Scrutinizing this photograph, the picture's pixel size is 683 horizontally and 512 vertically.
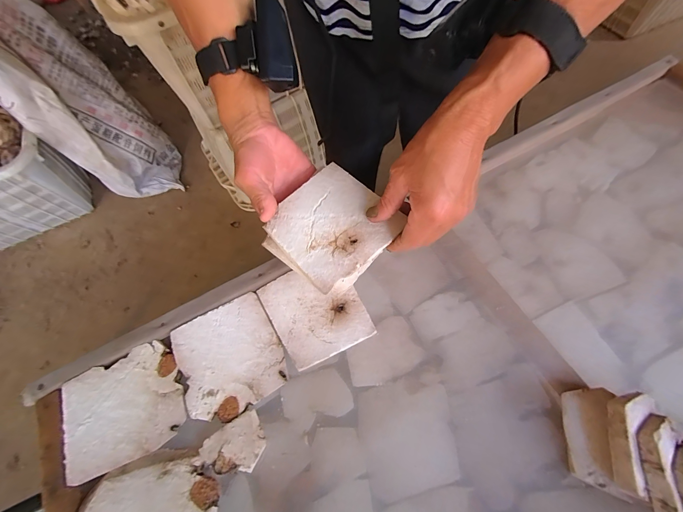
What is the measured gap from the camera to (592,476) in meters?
0.258

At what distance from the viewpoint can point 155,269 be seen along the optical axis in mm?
959

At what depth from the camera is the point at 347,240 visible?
0.931 feet

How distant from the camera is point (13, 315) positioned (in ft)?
2.957

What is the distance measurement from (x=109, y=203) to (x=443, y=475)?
1.304 metres

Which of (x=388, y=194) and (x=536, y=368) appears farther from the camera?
(x=536, y=368)

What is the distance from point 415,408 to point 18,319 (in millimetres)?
1207

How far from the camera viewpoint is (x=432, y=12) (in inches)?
13.09

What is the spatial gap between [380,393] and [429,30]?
0.435 metres

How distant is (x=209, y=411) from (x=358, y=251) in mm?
223

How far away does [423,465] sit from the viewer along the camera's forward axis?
12.88 inches

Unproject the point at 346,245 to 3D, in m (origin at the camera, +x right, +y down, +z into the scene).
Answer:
(0.004, -0.010, 0.282)

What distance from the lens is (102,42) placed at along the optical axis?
1425 millimetres

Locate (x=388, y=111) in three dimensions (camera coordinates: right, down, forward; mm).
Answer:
(68, -205, 420)

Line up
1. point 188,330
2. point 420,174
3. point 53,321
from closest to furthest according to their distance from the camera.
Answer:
1. point 420,174
2. point 188,330
3. point 53,321

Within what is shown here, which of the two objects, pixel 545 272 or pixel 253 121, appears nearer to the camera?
pixel 253 121

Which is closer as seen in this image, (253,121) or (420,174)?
(420,174)

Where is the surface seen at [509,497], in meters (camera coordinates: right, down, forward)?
(0.173, 0.250, 0.305)

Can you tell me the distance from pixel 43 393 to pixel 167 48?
61.0cm

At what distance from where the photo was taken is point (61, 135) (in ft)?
2.845

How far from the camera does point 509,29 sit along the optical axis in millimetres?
208

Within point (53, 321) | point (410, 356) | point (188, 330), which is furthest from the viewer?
point (53, 321)

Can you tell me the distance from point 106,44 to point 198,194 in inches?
42.53
